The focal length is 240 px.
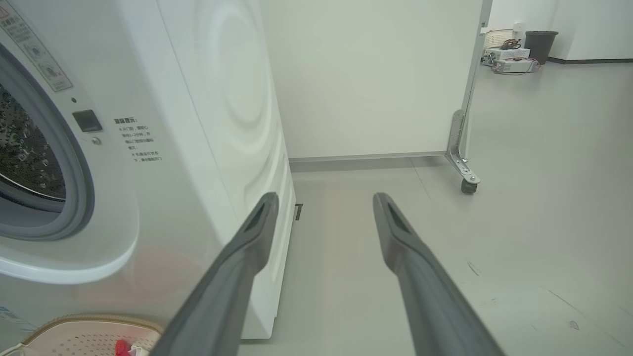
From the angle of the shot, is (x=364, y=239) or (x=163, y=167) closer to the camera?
(x=163, y=167)

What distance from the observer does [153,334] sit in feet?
1.33

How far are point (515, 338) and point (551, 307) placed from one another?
12.7 centimetres

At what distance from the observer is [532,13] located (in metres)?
2.64

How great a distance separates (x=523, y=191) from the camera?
31.83 inches

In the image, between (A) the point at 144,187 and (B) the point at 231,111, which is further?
(B) the point at 231,111

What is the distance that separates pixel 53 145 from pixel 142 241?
0.474 feet

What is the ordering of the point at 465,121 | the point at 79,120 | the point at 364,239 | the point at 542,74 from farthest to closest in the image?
the point at 542,74 > the point at 465,121 > the point at 364,239 > the point at 79,120

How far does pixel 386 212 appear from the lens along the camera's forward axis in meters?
0.10

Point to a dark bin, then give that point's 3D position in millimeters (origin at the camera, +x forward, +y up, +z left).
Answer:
(541, 44), at (2579, 1706, -2591)

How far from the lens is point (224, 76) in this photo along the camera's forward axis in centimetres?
34.6

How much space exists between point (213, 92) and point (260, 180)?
0.682 feet

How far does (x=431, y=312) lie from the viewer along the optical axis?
0.06 metres

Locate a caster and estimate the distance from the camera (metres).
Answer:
[465,185], 0.813 metres

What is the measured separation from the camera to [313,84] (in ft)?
2.68

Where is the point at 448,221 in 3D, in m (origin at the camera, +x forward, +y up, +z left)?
(0.739, -0.079, -0.415)

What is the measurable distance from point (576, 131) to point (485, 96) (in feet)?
2.45

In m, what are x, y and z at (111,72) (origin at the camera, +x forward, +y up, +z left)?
(0.200, 0.105, 0.172)

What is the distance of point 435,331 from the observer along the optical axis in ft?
0.18
